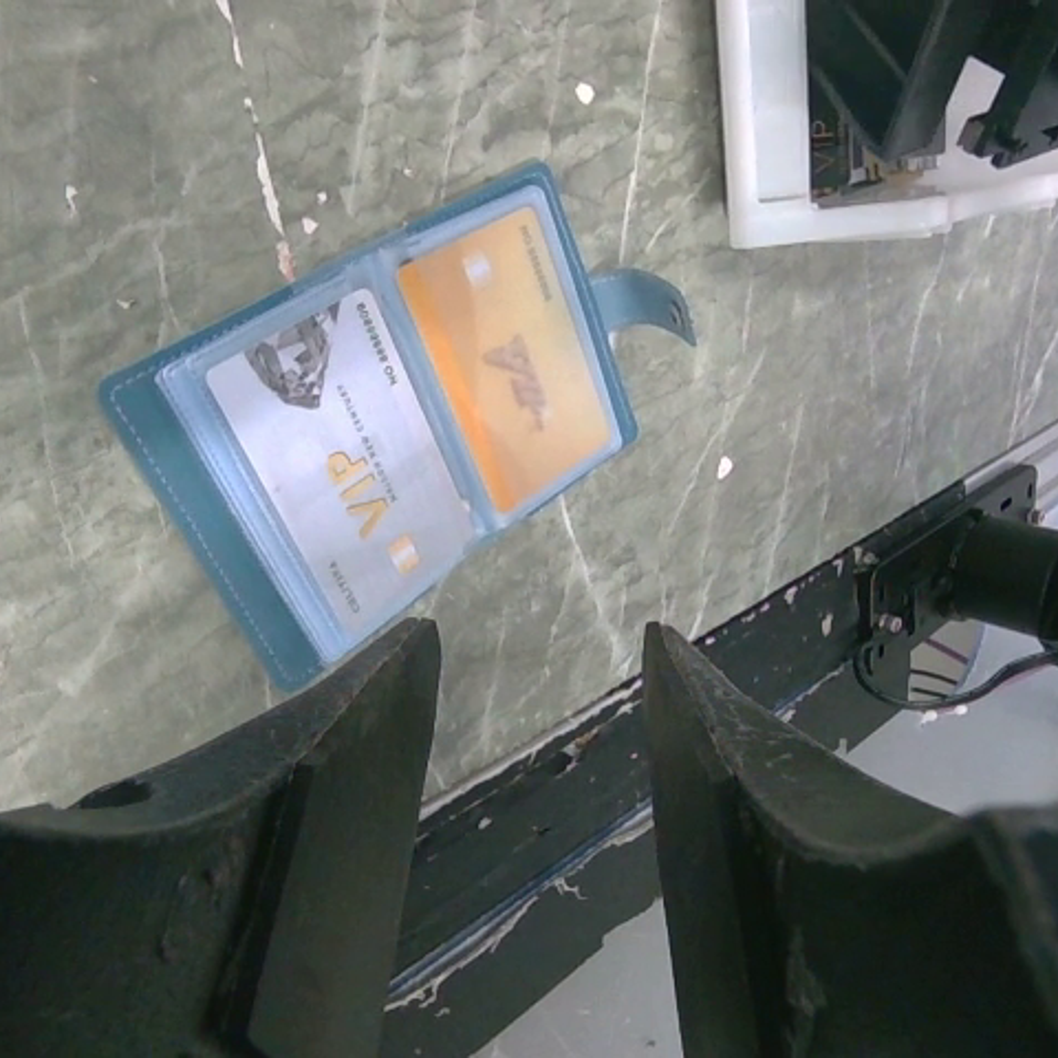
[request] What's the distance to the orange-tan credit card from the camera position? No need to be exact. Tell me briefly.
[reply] Roughly 27 centimetres from the viewpoint.
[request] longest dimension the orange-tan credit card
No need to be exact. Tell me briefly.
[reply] Best guess, 9 centimetres.
